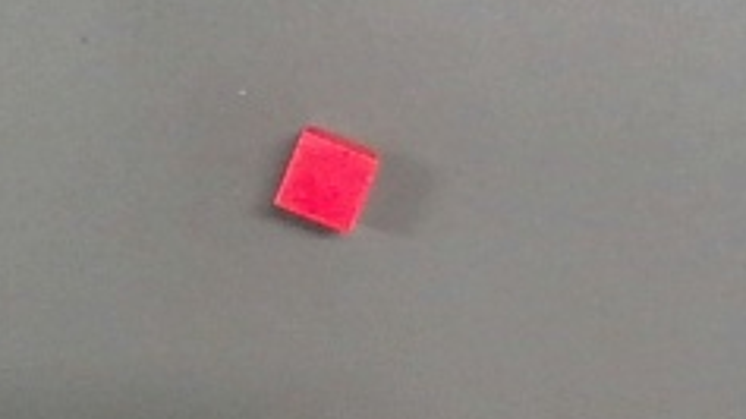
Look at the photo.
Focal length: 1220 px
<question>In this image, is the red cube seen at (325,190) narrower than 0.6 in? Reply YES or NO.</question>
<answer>NO</answer>
